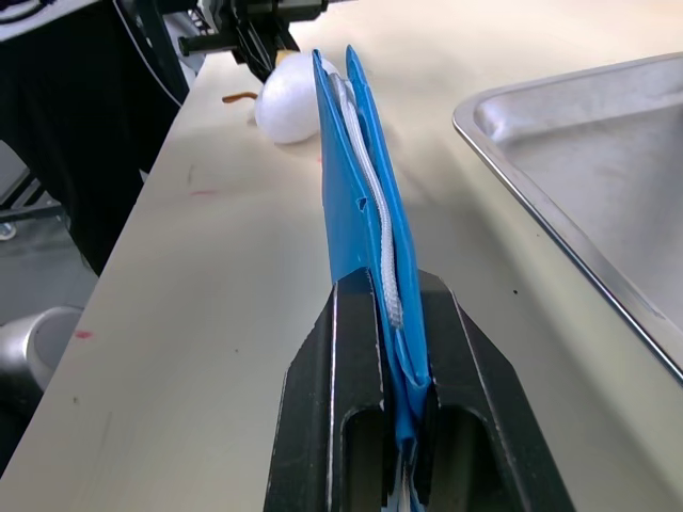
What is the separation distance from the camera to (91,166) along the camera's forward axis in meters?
0.798

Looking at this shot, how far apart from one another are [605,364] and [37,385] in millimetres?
363

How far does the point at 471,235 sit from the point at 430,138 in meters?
0.106

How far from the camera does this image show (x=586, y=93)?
25.6cm

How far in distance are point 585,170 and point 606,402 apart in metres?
0.146

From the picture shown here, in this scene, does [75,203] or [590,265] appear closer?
[590,265]

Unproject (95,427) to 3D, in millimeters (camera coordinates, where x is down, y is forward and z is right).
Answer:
(62, 148, -88)

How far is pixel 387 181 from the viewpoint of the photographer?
0.312 feet

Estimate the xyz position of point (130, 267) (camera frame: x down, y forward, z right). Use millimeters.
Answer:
(8, 216, -109)

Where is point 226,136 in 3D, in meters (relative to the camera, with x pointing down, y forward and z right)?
(-0.090, 0.323, -0.089)

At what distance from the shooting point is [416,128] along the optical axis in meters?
0.292

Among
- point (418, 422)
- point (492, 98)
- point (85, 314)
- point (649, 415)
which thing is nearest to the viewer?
point (418, 422)

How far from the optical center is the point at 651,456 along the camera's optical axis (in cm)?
11.6

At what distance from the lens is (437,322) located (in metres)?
0.070

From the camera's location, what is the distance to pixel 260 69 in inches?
11.63

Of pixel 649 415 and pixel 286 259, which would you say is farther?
pixel 286 259

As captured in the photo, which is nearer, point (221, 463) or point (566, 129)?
point (221, 463)

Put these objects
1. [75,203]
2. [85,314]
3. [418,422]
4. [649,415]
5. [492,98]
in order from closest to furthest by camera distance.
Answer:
1. [418,422]
2. [649,415]
3. [85,314]
4. [492,98]
5. [75,203]

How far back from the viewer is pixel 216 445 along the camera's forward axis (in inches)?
5.39

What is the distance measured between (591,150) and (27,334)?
42.1cm

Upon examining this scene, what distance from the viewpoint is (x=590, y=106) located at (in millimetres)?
262

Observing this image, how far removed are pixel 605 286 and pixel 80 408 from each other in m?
0.193

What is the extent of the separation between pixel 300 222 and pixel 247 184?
0.062 meters
